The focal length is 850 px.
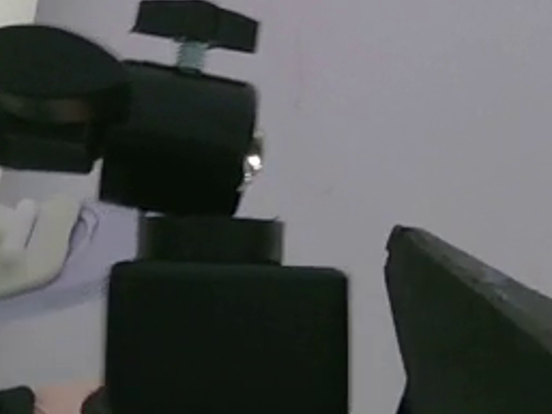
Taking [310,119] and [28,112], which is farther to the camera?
[310,119]

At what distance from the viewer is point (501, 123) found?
935 millimetres

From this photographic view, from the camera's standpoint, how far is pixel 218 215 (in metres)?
0.147

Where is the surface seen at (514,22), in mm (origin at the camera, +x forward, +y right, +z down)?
(949, 256, -202)

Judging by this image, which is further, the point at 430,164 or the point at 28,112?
the point at 430,164

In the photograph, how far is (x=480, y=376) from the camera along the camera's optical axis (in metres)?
0.113

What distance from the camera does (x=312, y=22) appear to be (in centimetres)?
91.4

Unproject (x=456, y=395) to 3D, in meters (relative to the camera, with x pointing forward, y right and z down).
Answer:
(0.121, 0.024, 0.025)

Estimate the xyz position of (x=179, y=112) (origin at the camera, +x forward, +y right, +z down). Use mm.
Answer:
(145, -17, -16)

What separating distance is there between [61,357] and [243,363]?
761 millimetres

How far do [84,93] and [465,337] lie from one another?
0.063m

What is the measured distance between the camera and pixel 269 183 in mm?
891

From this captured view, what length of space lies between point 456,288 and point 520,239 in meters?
0.838

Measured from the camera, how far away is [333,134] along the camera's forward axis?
907mm

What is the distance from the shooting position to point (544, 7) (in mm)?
956

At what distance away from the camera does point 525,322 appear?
0.103 meters

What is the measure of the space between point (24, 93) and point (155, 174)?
0.032 m

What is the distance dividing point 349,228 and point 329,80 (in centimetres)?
15.8

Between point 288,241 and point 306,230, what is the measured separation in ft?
0.070

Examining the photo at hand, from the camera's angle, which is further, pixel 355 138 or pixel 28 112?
pixel 355 138

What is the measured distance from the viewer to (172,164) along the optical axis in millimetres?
145
